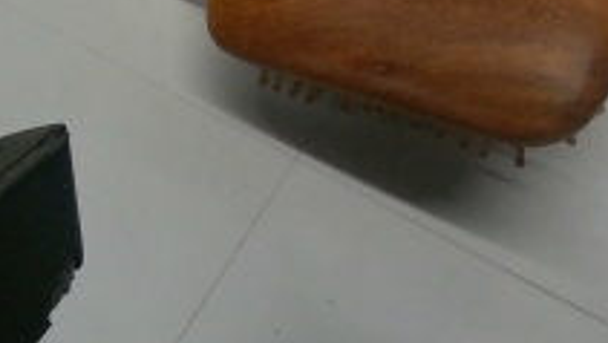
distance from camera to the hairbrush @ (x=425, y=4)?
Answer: 174 millimetres
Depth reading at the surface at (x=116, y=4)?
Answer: 250 millimetres
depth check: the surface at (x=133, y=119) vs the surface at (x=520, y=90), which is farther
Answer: the surface at (x=133, y=119)
